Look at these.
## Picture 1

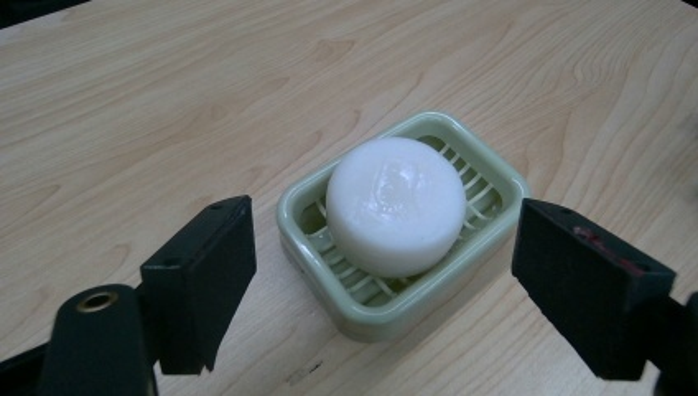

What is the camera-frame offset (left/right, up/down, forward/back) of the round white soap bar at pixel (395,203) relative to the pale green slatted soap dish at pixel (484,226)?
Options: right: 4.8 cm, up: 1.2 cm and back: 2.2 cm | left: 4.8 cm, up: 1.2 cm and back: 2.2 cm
left: 4.8 cm, up: 1.2 cm and back: 2.2 cm

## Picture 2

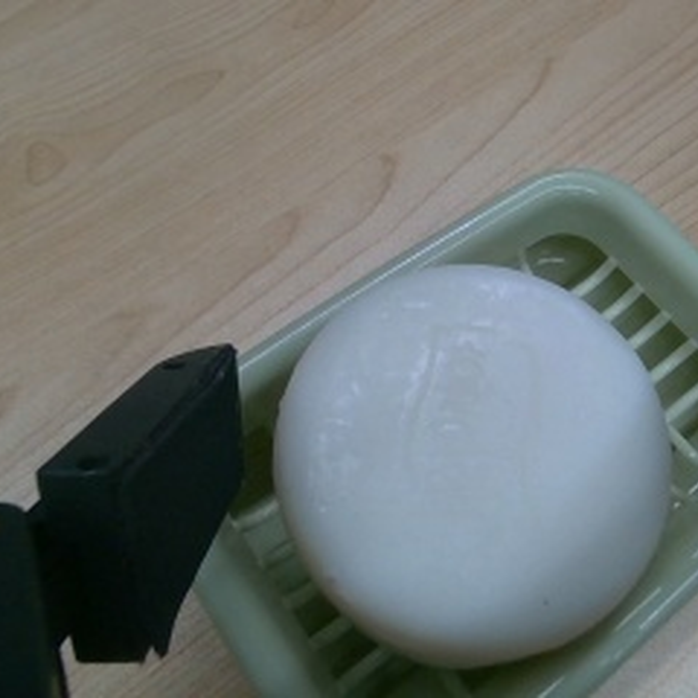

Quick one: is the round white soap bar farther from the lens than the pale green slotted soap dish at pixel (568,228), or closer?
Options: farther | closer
closer

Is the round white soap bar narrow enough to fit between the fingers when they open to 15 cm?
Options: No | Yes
Yes

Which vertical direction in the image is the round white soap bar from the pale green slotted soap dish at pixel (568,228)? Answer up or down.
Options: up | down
down

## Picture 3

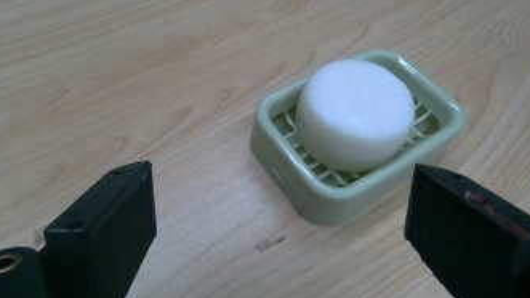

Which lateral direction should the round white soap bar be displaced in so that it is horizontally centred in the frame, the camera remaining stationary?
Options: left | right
left

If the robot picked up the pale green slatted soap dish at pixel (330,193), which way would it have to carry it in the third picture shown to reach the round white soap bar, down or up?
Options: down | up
up

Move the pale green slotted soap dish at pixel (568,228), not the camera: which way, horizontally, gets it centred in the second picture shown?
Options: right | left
left

